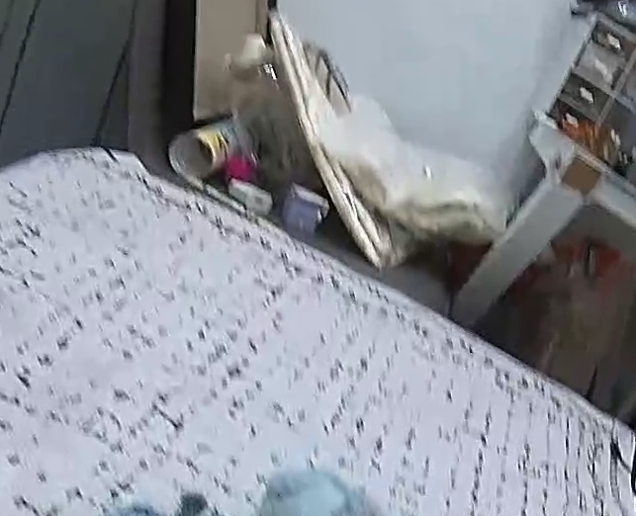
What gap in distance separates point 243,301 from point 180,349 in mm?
104

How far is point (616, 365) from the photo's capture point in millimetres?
1050

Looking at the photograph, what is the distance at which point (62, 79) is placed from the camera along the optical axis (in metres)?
1.286

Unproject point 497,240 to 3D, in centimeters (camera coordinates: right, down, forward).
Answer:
(22.2, -2.8, 90.0)

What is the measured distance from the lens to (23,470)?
13.72 inches

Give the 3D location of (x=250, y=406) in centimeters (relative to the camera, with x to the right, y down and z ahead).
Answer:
(-4.4, 9.9, 48.2)

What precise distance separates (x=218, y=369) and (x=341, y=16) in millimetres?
814

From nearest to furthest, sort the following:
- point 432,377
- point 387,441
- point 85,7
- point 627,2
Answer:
point 387,441, point 432,377, point 627,2, point 85,7

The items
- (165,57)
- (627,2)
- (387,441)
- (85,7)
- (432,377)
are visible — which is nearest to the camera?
(387,441)

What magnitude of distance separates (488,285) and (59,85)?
2.807 feet

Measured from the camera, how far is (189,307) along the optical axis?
0.563m

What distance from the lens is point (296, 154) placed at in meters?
0.948

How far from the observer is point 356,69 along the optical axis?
3.866ft

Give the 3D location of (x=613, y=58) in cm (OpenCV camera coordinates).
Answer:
(41.9, -29.5, 95.7)

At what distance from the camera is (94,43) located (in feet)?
4.121

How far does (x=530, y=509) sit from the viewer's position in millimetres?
506

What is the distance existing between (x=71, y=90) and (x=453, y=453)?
3.402 ft

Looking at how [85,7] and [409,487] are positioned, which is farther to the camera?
[85,7]

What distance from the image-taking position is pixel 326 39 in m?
1.175

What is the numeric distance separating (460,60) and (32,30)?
0.763 metres

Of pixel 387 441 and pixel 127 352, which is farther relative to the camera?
pixel 387 441

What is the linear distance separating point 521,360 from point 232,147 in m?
0.516
